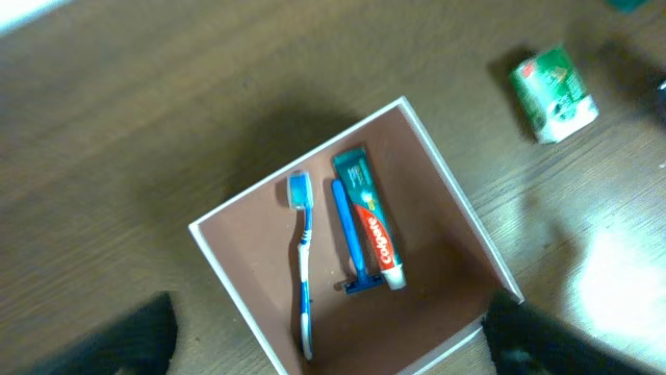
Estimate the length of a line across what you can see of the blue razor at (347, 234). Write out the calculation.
Physical size ~ 10.6 cm
Edge pixels: (332, 188), (365, 288)
Apparent size = sqrt((365 - 332)**2 + (288 - 188)**2) = 105 px
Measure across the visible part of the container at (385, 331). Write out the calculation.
Physical size ~ 19.5 cm
Edge pixels: (251, 330), (466, 201)
Apparent size = sqrt((466 - 251)**2 + (330 - 201)**2) = 251 px
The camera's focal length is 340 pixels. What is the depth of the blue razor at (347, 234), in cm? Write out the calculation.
Distance from the camera = focal length * physical size / apparent size = 340 * 10.6 / 105 = 34.3 cm
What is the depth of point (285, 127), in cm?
35.0
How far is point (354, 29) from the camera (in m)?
0.359
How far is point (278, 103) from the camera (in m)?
0.350
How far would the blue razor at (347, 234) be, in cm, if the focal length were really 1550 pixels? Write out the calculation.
Distance from the camera = focal length * physical size / apparent size = 1550 * 10.6 / 105 = 156.5 cm
